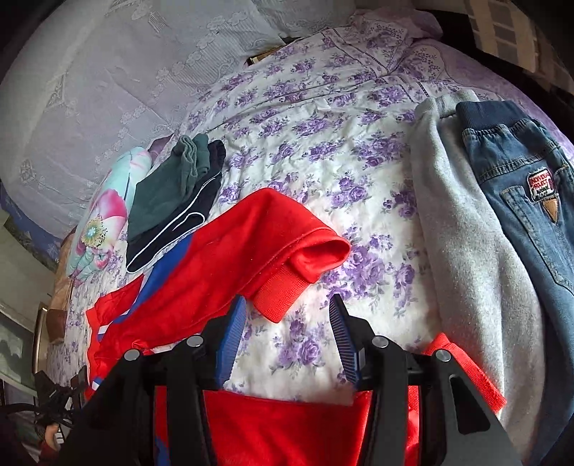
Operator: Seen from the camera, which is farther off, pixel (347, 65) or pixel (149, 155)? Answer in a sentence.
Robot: Out of pixel (347, 65) and pixel (149, 155), the one further from the camera is pixel (149, 155).
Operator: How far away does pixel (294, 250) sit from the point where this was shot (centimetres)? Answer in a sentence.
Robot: The range from the camera to pixel (294, 250) is 17.7 centimetres.
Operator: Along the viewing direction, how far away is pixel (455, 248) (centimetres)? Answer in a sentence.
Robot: The picture puts pixel (455, 248) at a depth of 12.6 centimetres.
